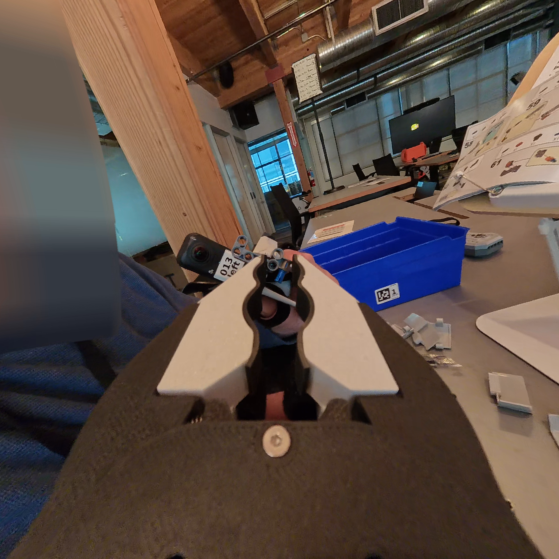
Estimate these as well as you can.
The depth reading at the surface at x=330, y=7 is 12.0 ft.
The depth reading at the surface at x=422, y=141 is 16.4 ft.
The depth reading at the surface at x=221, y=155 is 14.7 ft.
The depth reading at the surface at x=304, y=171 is 15.9 ft.
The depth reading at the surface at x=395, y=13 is 10.8 ft.
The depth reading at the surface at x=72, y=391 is 0.7 ft.
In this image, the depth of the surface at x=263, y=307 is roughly 0.7 ft.
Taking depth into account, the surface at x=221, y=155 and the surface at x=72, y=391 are 16.5 ft apart.
